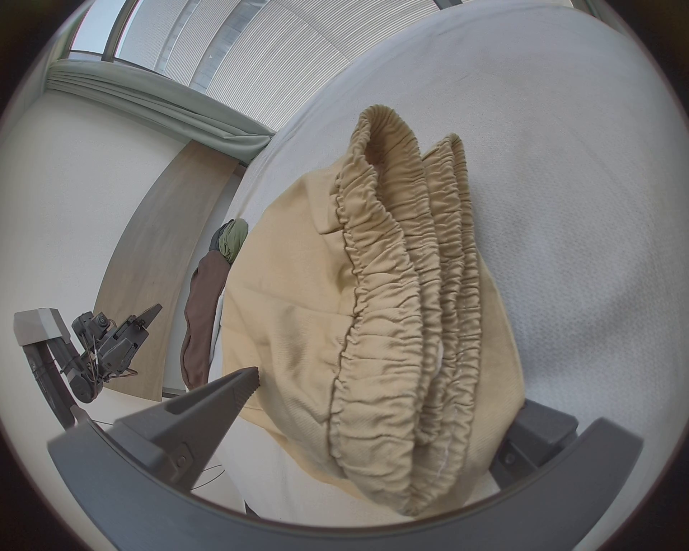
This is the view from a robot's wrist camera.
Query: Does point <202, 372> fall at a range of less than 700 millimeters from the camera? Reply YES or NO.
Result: YES
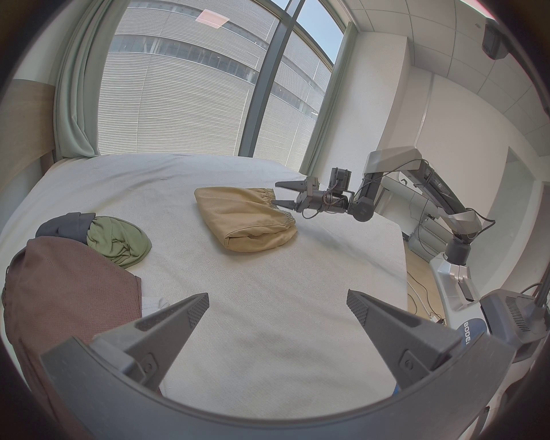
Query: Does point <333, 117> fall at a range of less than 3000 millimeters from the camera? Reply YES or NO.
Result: YES
